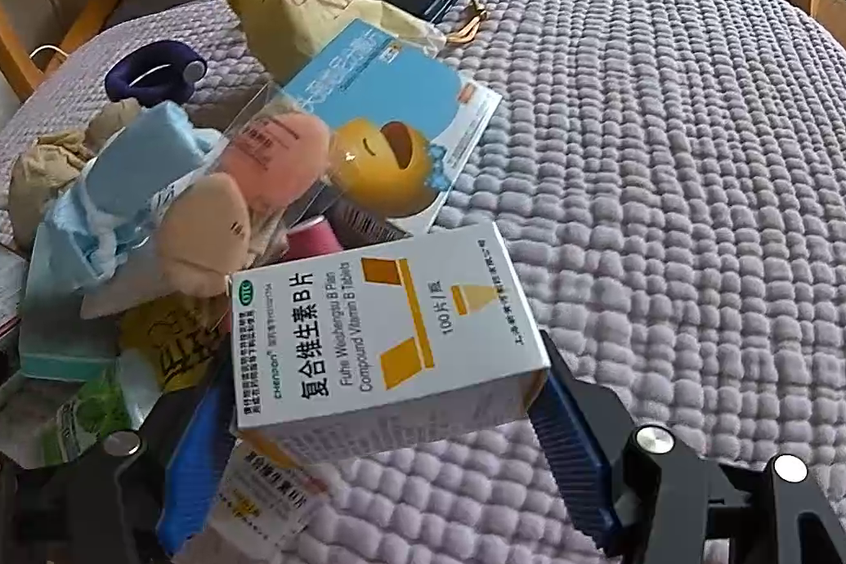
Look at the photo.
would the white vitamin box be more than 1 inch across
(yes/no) yes
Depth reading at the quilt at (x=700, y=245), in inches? 6.9 inches
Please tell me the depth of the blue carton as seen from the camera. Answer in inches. 8.0 inches
